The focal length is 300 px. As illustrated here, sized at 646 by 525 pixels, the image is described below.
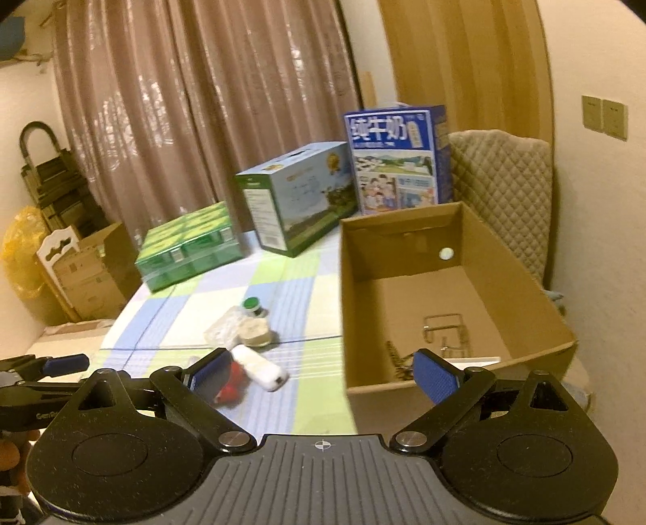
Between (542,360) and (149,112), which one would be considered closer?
(542,360)

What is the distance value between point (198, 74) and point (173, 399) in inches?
66.89

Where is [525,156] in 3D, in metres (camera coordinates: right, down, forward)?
(0.556, -0.338, 0.642)

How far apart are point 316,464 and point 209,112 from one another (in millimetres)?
1685

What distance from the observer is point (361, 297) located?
1.698ft

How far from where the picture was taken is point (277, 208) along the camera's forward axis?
625mm

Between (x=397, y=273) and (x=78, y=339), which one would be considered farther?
(x=78, y=339)

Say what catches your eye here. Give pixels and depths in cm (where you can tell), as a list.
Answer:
- white cylinder (261,368): 41.3 cm
- wire rack (444,325)
- quilted chair (501,182): 68.9 cm
- open cardboard box (456,295): 47.1 cm

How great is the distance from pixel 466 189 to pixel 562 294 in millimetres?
525

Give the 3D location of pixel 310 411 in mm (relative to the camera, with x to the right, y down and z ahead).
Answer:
(-16, 166, 357)

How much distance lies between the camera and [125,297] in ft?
3.877

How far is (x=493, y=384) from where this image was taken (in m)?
0.079

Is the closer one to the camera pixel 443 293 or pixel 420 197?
pixel 443 293

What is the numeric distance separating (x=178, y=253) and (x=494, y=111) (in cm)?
90.8

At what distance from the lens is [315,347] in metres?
0.451

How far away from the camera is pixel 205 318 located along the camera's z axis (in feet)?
1.866

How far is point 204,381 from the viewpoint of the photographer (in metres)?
0.100

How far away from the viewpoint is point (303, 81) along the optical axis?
49.61 inches
